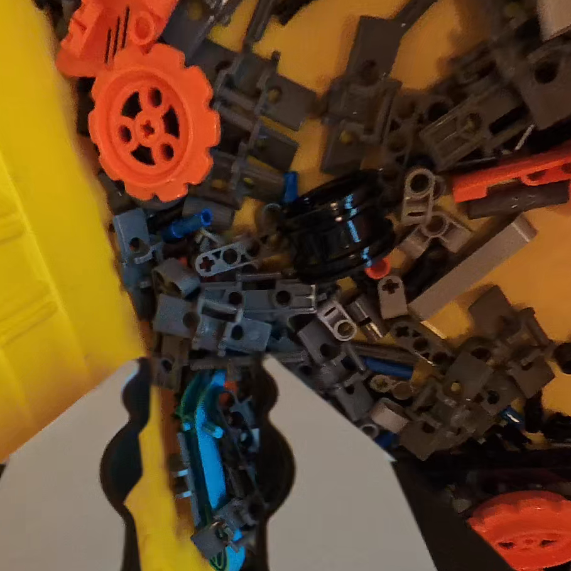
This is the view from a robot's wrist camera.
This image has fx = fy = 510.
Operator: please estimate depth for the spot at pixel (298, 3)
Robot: about 0.156m
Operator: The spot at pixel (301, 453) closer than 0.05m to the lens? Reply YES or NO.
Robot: NO
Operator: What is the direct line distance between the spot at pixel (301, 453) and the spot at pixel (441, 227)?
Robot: about 0.096m
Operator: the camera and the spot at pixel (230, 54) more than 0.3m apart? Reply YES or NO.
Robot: NO
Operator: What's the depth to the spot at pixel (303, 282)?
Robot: about 0.159m
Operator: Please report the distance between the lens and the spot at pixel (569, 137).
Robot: about 0.155m
